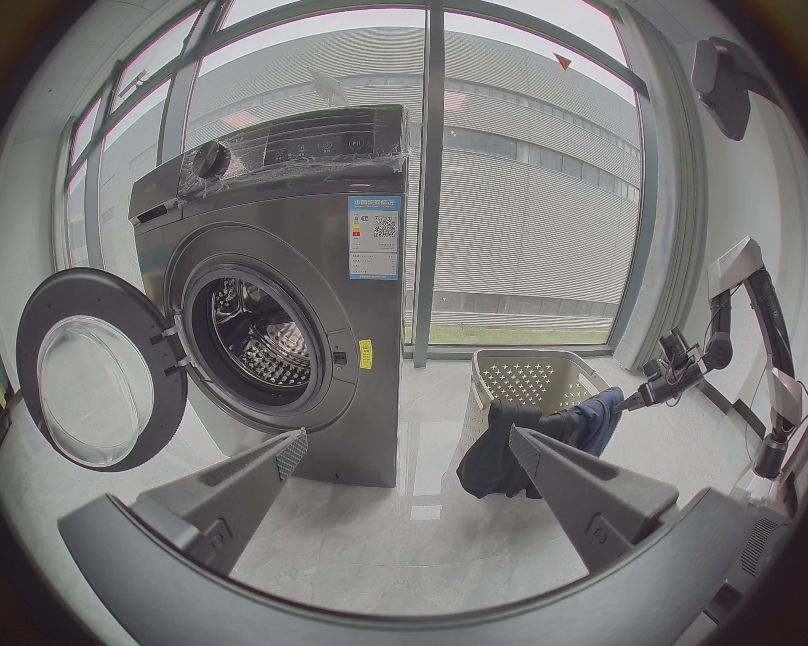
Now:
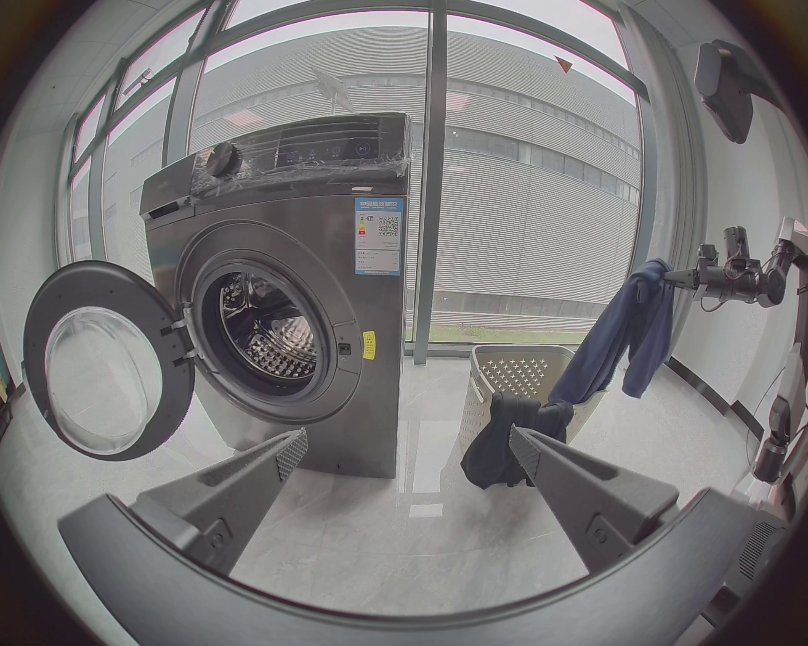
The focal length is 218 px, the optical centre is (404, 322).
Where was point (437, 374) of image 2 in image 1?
[438, 377]
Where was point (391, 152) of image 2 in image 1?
[387, 147]
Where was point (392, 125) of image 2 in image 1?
[387, 118]
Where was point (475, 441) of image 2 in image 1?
[472, 448]
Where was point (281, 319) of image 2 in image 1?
[277, 323]
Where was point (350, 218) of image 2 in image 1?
[344, 219]
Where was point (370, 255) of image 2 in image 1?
[365, 258]
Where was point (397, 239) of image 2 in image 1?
[395, 240]
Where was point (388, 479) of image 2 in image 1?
[388, 488]
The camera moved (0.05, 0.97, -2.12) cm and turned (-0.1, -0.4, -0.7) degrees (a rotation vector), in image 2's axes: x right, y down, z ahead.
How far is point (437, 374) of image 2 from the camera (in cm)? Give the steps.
In image 1: (438, 377)
Lens distortion: small
Without the rotation = (438, 377) rotated by (0.1, 0.4, 0.7) degrees = (439, 377)
Parallax in y = 377 − 374 = 3 px, too small to triangulate
Depth by eye ≈ 107.8 cm
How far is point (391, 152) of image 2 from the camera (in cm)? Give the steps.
In image 1: (387, 147)
Lens distortion: too large to triangulate
Depth by eye ≈ 23.7 cm
